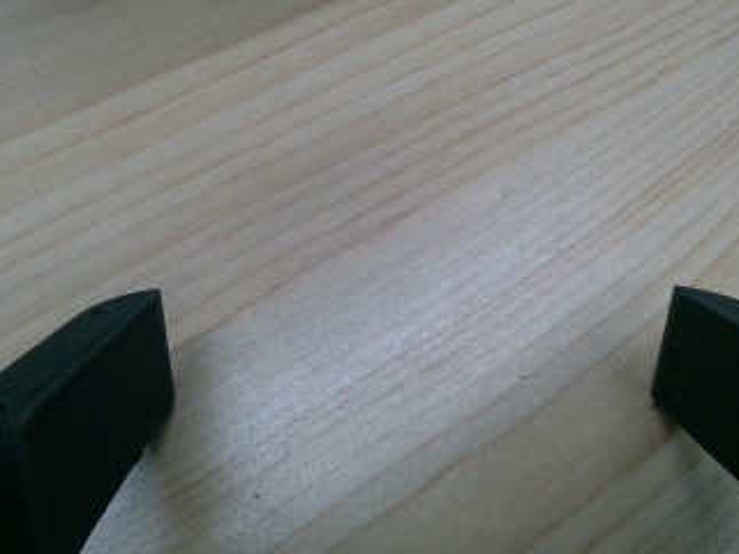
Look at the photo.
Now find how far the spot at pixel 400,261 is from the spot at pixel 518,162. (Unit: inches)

1.5

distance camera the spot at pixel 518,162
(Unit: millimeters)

113

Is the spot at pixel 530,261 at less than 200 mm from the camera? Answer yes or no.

yes

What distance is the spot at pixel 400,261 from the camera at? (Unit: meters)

0.100

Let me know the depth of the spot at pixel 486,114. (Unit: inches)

4.7

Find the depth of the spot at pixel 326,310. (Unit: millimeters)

95

